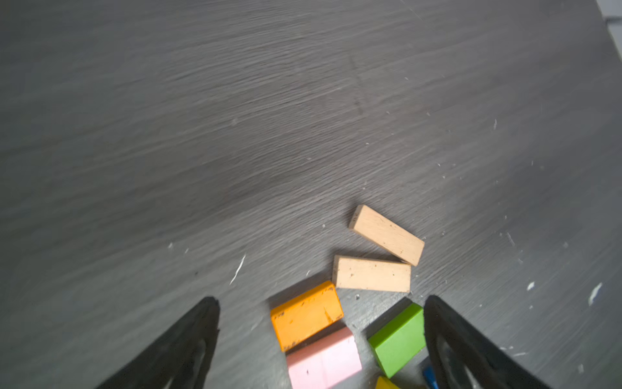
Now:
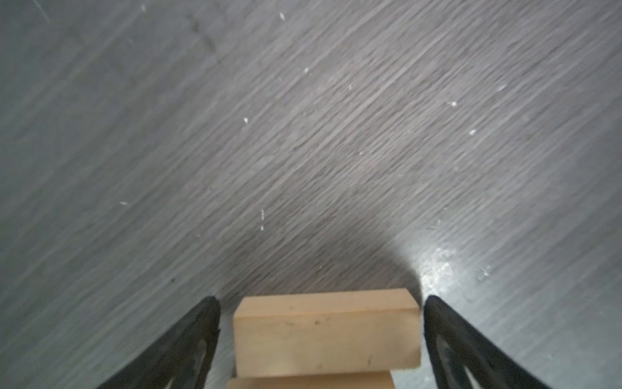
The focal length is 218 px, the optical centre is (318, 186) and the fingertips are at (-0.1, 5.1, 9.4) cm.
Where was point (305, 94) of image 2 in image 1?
[391, 142]
